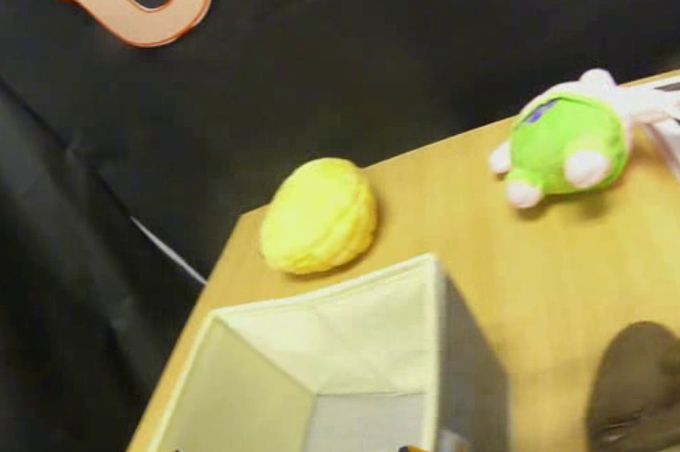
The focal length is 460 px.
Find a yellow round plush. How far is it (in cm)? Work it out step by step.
Location: (320, 219)
Edge pixels: (262, 222), (375, 208)
Apparent size = √((375 - 262)² + (222 - 208)²) = 114 px
Real size ≈ 14.0 cm
Distance from the camera = focal length × real size / apparent size = 460 × 14.0 / 114 = 56.5 cm
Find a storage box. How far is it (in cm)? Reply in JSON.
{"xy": [338, 373], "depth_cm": 36.9}
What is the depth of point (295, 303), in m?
0.307
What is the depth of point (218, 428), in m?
0.329
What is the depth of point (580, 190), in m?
0.411
